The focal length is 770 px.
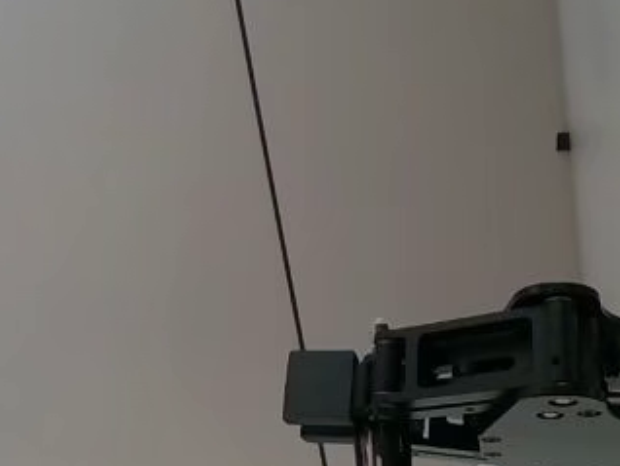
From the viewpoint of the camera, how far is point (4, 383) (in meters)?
0.369

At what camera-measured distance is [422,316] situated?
60.6cm

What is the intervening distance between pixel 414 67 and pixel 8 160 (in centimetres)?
33.1

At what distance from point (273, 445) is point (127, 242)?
16.5cm

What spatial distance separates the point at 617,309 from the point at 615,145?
17.0 cm

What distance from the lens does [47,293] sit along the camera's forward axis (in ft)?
1.269

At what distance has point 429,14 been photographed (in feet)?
2.019

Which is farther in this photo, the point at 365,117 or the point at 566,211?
the point at 566,211

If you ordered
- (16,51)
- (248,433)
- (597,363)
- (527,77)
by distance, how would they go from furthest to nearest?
(527,77) > (248,433) > (16,51) > (597,363)

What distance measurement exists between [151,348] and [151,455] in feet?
0.196

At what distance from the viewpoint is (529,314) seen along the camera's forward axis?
0.527 ft

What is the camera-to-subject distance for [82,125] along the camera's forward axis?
405 mm

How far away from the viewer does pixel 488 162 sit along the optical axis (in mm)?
675

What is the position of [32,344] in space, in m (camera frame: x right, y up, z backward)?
(-0.135, -0.055, -0.379)

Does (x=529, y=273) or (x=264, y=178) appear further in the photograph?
(x=529, y=273)

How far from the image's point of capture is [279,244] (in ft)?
1.642

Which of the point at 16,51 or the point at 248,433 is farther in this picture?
the point at 248,433

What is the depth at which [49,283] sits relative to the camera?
15.27 inches

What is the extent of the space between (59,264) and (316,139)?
203mm

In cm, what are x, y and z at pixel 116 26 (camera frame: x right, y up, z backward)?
(-10.2, 10.9, -42.1)

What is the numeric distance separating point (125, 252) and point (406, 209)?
9.76 inches

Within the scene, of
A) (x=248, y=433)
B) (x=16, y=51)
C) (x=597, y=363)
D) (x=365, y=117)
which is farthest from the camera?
(x=365, y=117)

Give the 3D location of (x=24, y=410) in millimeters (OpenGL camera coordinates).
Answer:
(-138, -86, -374)
